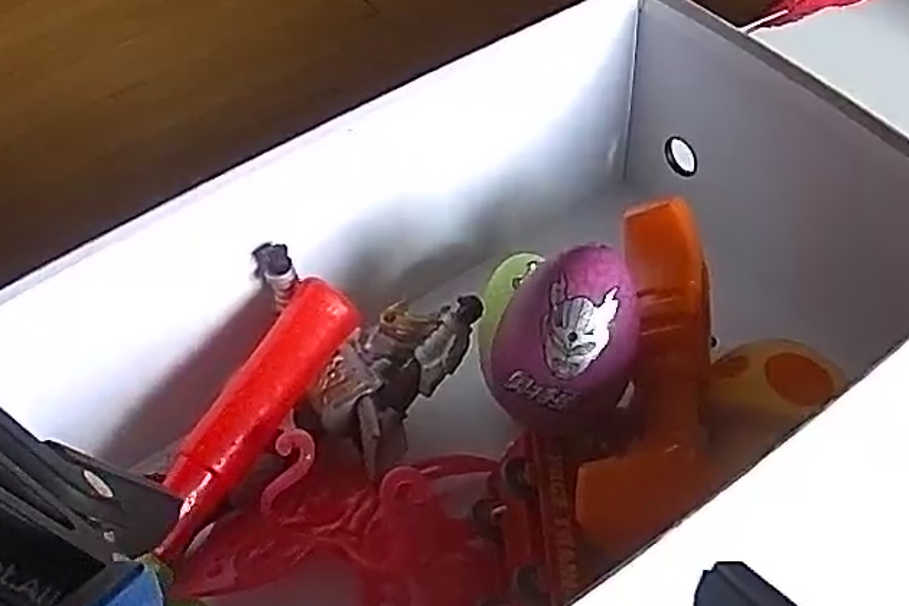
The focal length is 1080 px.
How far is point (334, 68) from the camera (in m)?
1.097
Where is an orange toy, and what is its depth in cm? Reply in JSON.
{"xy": [632, 494], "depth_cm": 32.4}
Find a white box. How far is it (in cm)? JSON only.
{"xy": [840, 240], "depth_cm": 41.0}
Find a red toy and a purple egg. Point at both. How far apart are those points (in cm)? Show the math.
Red toy: pixel (319, 318), depth ≈ 39.5 cm
Purple egg: pixel (560, 362), depth ≈ 34.7 cm
Difference in the image plane ≈ 8.4 cm
Depth difference = 39.5 - 34.7 = 4.8 cm
Total distance = sqrt(difference in the image plane^2 + depth difference^2) = sqrt(8.4^2 + 4.8^2) = 9.7 cm
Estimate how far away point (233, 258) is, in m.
0.391
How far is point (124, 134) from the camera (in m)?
1.049
